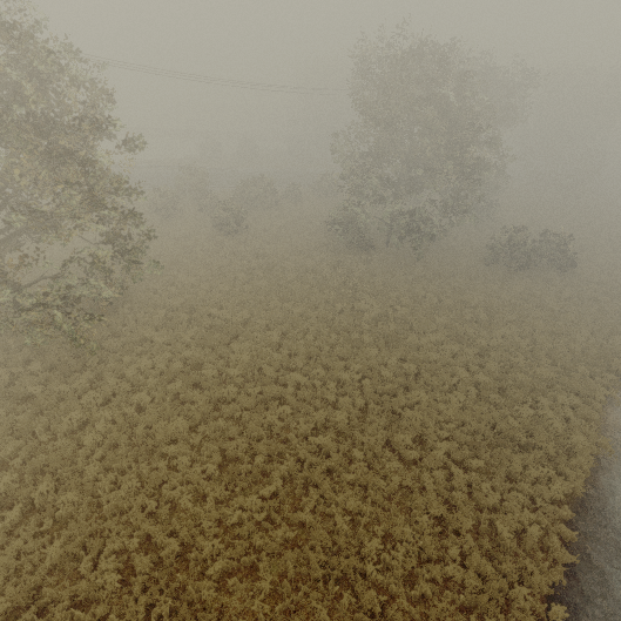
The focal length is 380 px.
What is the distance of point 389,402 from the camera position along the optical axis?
16519 mm

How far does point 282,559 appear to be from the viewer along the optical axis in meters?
10.8

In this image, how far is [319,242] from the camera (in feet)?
101

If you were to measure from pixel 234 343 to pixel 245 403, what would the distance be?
13.0ft

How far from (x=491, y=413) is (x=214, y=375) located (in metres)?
12.0

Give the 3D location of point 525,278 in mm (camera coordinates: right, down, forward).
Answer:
(16620, -2480, 28913)

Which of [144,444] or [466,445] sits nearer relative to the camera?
[144,444]

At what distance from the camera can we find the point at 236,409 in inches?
598

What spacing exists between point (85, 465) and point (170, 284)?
12.4m

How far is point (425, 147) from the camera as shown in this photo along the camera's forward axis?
26.0m

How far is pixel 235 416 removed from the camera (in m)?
14.9

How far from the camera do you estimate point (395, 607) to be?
9.83m

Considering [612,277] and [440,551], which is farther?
[612,277]

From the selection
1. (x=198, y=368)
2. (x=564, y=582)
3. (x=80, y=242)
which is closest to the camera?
(x=564, y=582)

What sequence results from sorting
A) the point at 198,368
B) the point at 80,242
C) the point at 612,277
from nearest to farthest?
the point at 198,368 < the point at 80,242 < the point at 612,277

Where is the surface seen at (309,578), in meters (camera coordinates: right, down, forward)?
(-0.03, 7.40, 10.54)

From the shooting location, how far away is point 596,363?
65.5 feet

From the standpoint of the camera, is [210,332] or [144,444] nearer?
[144,444]

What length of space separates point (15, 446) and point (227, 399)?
280 inches
